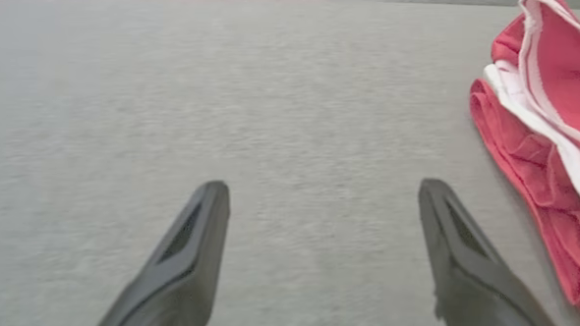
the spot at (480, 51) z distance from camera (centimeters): 29.8
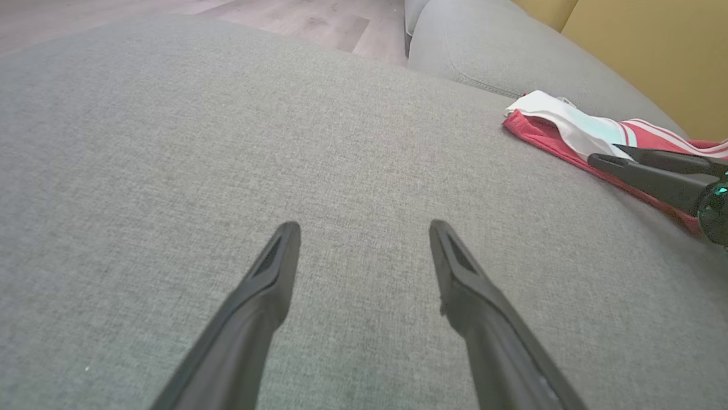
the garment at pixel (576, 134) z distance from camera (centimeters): 27.5
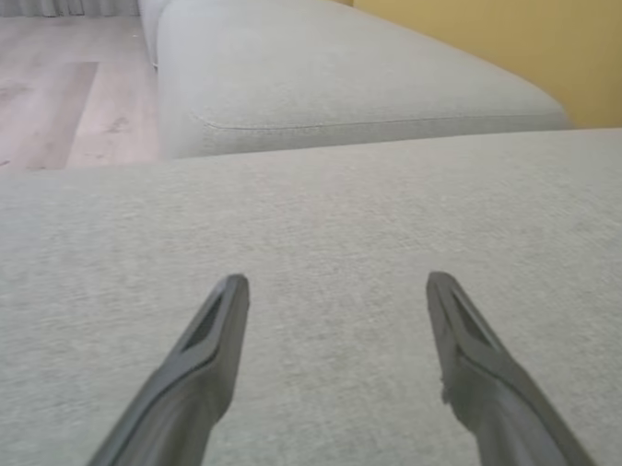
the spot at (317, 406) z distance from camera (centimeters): 14.3
